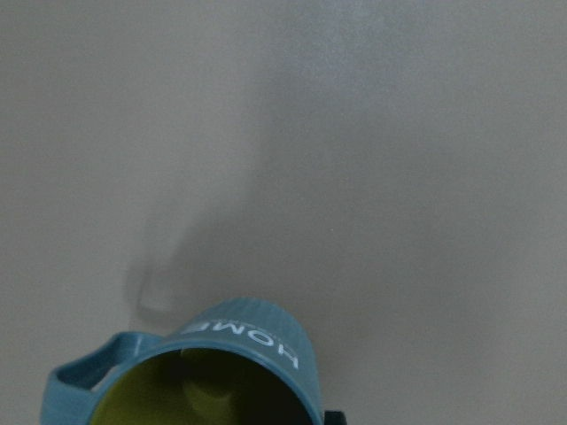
Prompt: Quick sanity check: pixel (287, 105) more than 130 millimeters out from the camera?
Response: Yes

Prompt: Does pixel (496, 265) fall at a range of less than 100 millimeters from the camera?
Response: No

Prompt: Depth of pixel (83, 279) from the viewer? In mm, please.
Response: I'd estimate 236 millimeters.

Prompt: Pixel (453, 39) to pixel (249, 158), how far? In mm, please.
Response: Roughly 143 millimeters.

